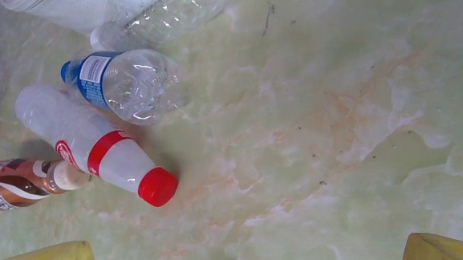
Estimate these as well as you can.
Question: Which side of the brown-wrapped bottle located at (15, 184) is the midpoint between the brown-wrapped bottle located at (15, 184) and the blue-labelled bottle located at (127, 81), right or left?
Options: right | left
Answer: right

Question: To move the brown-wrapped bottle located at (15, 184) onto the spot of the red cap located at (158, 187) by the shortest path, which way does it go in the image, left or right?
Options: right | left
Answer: right

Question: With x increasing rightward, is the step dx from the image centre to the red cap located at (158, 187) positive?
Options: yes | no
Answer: no

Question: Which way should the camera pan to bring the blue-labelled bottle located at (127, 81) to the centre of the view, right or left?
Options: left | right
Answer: left

